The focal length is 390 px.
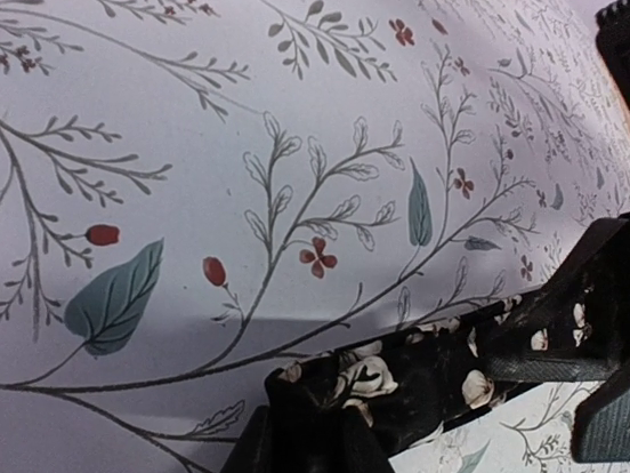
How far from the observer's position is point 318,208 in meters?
0.123

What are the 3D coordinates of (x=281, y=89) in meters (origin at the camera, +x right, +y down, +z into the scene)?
(-0.011, -0.049, 0.125)

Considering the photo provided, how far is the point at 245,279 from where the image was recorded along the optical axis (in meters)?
0.106

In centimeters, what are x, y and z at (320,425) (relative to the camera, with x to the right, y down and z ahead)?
(0.1, 4.3, 8.3)

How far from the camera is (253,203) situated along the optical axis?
11.1cm

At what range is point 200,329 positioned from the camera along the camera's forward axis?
96 mm

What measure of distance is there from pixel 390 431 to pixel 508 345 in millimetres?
49

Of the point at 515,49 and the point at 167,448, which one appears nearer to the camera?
the point at 167,448

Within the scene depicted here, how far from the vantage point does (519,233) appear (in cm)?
18.7

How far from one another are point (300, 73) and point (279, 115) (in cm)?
2.2

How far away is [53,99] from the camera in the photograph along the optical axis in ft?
0.278

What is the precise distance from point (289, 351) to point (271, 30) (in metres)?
0.110

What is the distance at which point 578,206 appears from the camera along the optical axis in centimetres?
24.7

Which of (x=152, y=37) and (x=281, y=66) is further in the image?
(x=281, y=66)

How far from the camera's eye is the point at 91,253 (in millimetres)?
85

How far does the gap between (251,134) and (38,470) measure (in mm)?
112

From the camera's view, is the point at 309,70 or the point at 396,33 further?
the point at 396,33
